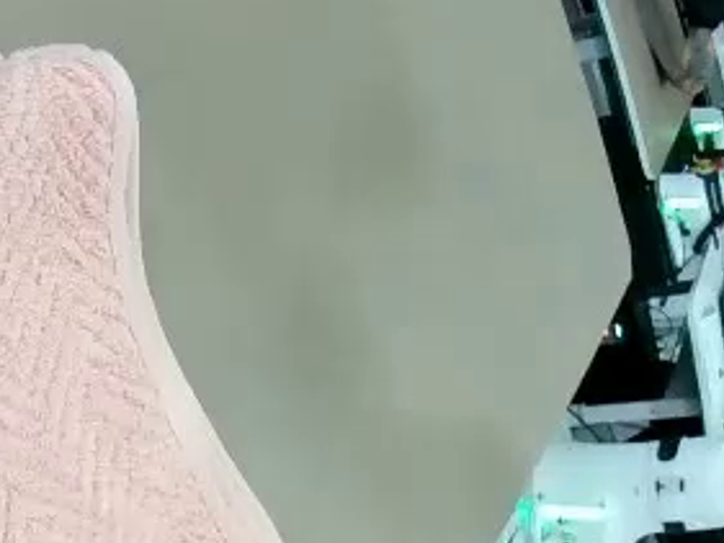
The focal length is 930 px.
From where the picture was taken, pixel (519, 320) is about 79.2 centimeters away.
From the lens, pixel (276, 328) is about 48.1 centimeters away.
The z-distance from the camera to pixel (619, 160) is 206.4 centimeters.
